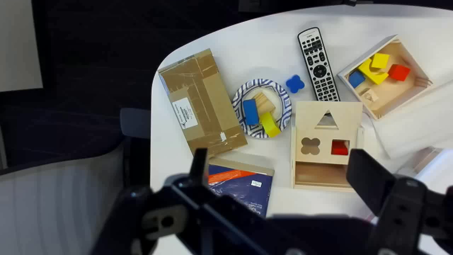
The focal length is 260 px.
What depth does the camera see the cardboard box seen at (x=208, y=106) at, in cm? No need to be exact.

Roughly 64 cm.

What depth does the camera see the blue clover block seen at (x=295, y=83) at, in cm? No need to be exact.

Roughly 61 cm.

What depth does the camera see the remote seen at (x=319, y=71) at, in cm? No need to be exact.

Roughly 60 cm.

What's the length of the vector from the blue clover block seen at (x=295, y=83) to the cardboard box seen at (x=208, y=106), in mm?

Roughly 214 mm.

